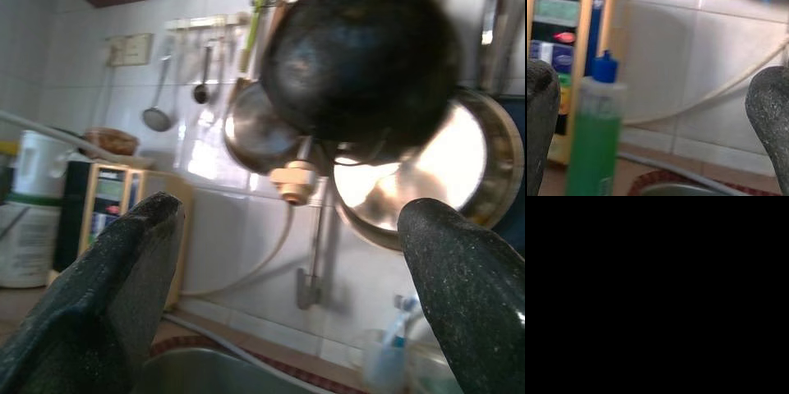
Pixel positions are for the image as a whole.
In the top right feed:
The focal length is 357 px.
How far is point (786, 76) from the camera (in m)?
0.094
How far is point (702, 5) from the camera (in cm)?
63.0
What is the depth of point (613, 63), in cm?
42.7
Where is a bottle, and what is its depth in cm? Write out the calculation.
Pixel: (592, 147)
Opposite edges: (574, 133), (618, 139)
Size in the image = sqrt((618 - 574)^2 + (139 - 133)^2) = 44 px
True size ≈ 5.5 cm
Distance from the camera = focal length * true size / size in the image = 357 * 5.5 / 44 = 44.6 cm
